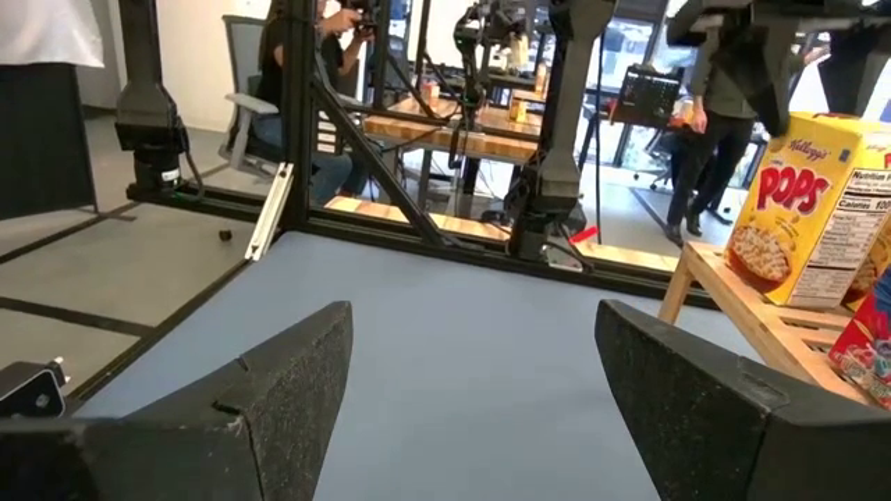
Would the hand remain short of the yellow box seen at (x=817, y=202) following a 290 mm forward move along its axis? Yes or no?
No.
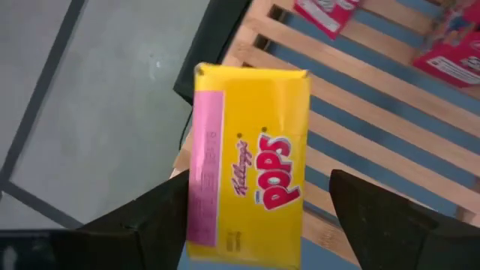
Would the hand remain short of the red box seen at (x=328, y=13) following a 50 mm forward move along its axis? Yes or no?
Yes.
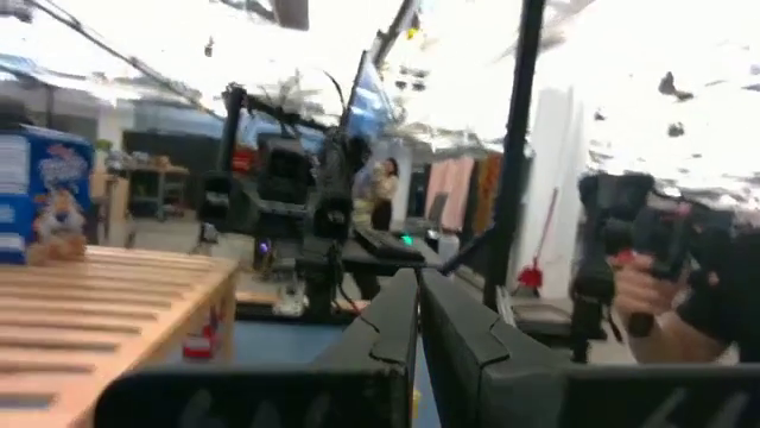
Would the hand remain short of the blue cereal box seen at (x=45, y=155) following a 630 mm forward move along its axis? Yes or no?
No.
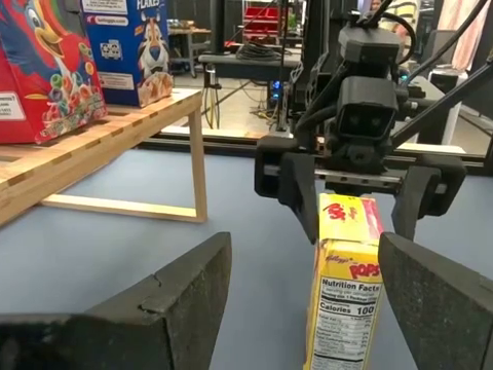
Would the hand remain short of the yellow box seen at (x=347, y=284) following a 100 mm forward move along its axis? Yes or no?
No.
